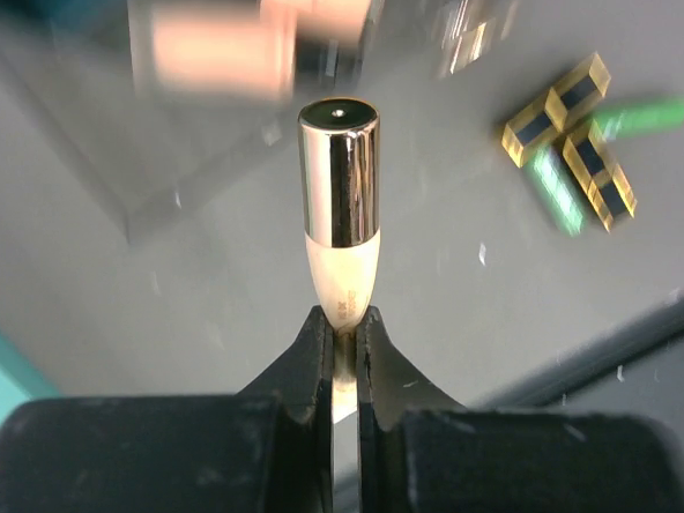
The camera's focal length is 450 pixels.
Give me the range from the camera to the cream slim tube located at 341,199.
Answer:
9.9 centimeters.
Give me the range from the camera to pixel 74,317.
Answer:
34.1 centimeters.
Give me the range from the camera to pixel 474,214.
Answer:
34.0 centimeters.
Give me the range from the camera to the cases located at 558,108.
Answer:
30.6 centimeters.
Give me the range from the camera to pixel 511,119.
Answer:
31.2 centimeters.
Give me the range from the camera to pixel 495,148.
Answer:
32.7 centimeters.
